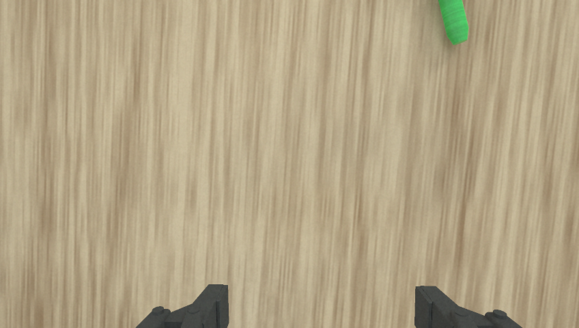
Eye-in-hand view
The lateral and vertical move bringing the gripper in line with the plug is 0.089 m to the right and 0.159 m up.
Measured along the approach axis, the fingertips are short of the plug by 0.059 m.
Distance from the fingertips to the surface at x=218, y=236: 0.100 m.
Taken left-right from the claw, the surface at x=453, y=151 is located 0.097 m to the right.
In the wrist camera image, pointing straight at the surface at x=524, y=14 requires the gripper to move up.
